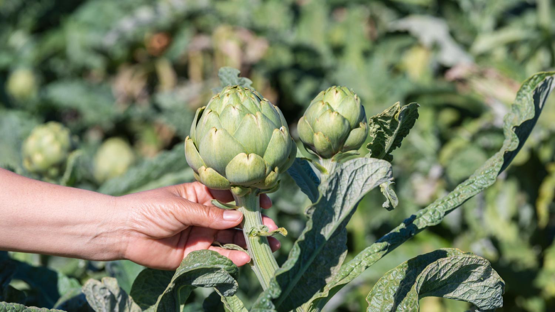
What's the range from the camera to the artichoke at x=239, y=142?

75.1 cm

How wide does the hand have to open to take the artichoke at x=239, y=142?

11.0 cm

